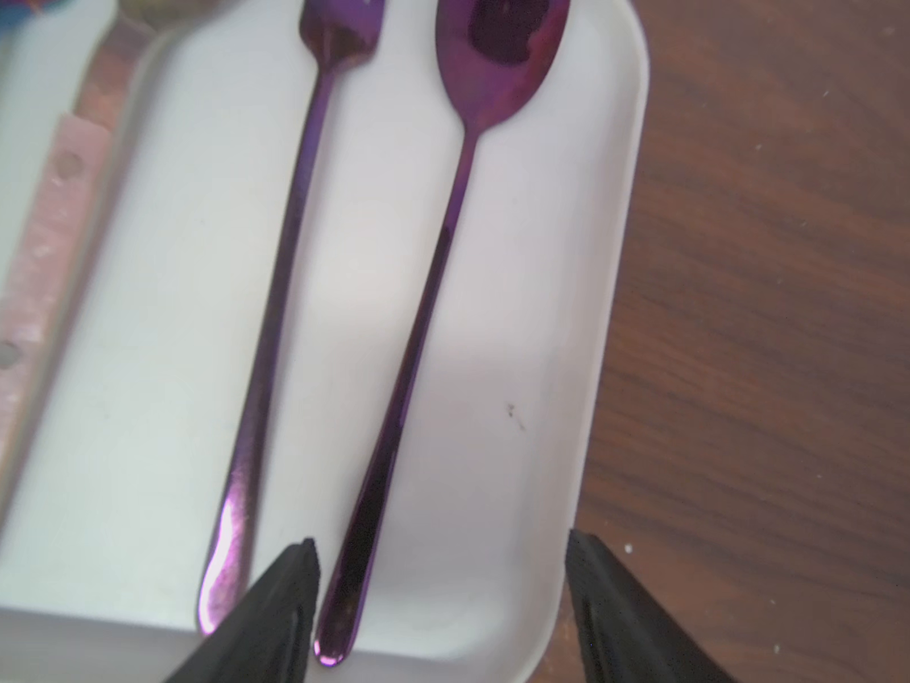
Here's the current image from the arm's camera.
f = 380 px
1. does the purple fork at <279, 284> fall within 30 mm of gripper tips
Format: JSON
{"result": false}
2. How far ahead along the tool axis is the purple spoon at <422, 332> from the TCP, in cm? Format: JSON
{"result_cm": 4.4}
